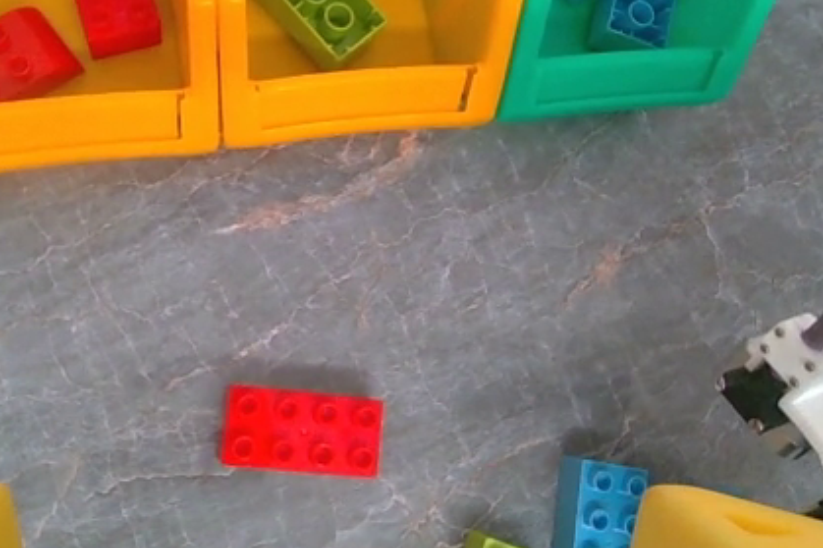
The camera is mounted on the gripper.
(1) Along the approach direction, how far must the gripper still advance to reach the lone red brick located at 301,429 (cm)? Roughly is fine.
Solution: 18 cm
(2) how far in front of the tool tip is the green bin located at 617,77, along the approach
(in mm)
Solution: 271 mm
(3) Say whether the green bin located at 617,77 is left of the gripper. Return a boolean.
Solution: false
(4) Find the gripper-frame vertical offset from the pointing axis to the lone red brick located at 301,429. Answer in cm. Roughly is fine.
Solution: 13 cm down
